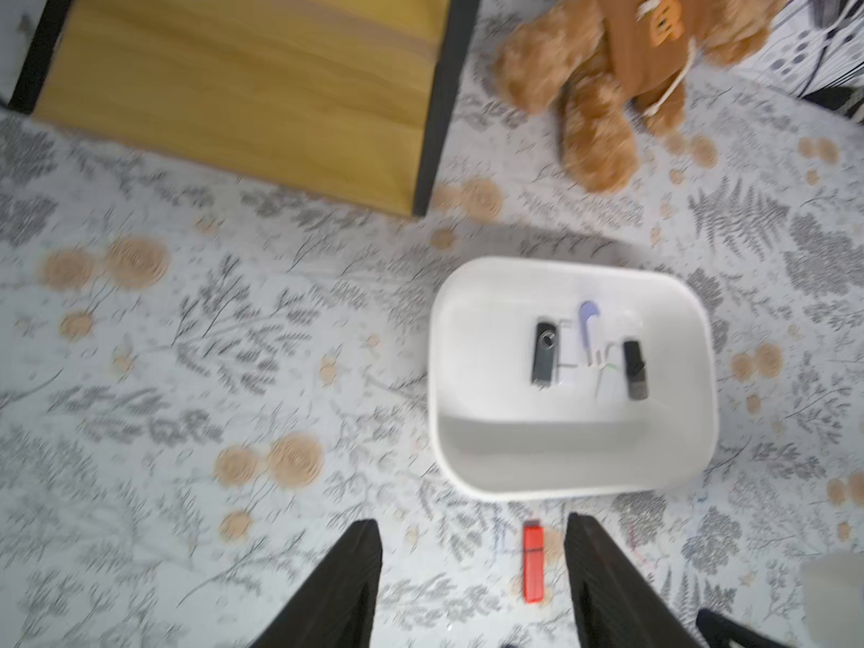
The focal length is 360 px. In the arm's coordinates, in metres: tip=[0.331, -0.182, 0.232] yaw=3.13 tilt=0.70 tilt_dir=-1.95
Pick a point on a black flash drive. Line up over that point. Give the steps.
Black flash drive: at (545, 345)
Where the gripper would land: (386, 434)
Gap right in the image ≈ 0.143 m
Gap up in the image ≈ 0.073 m
Image right, in the arm's axes = (cos(yaw), sin(yaw)) = (cos(3.13), sin(3.13)) = (-1.000, 0.012)
Image up, in the arm's axes = (-sin(yaw), cos(yaw)) = (-0.012, -1.000)
Move = gap right * image right + gap up * image up = 0.143 * (-1.000, 0.012) + 0.073 * (-0.012, -1.000) = (-0.144, -0.071) m
Target = tip + move = (0.331, -0.182) + (-0.144, -0.071) = (0.187, -0.253) m
Length of the move = sqrt((-0.144)^2 + (-0.071)^2) = 0.161 m
Lined up already (within 0.02 m)? 0.161 >= 0.02, so no
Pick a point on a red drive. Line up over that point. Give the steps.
Red drive: at (534, 532)
Where the gripper would land: (386, 434)
Gap right in the image ≈ 0.130 m
Gap up in the image ≈ -0.081 m
Image right, in the arm's axes = (cos(yaw), sin(yaw)) = (cos(3.13), sin(3.13)) = (-1.000, 0.012)
Image up, in the arm's axes = (-sin(yaw), cos(yaw)) = (-0.012, -1.000)
Move = gap right * image right + gap up * image up = 0.130 * (-1.000, 0.012) + (-0.081) * (-0.012, -1.000) = (-0.129, 0.083) m
Target = tip + move = (0.331, -0.182) + (-0.129, 0.083) = (0.202, -0.099) m
Length of the move = sqrt((-0.129)^2 + 0.083^2) = 0.153 m
Lined up already (within 0.02 m)? 0.153 >= 0.02, so no
